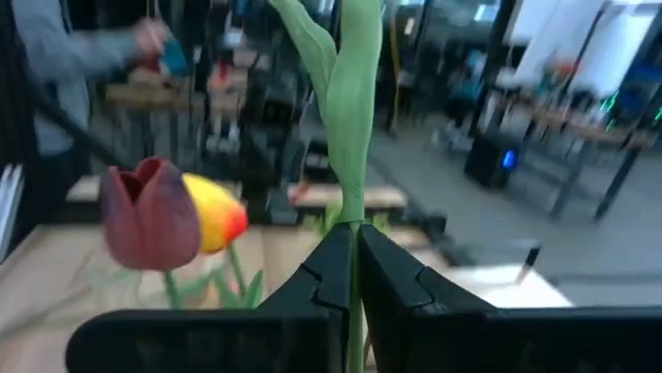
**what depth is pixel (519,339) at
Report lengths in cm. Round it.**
~3 centimetres

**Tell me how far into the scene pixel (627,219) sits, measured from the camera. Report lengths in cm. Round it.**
~315 centimetres

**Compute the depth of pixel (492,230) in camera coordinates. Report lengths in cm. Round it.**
~257 centimetres

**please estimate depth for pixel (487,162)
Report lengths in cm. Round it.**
~332 centimetres

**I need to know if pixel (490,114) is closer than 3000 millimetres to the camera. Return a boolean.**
False

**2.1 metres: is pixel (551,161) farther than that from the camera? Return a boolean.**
True

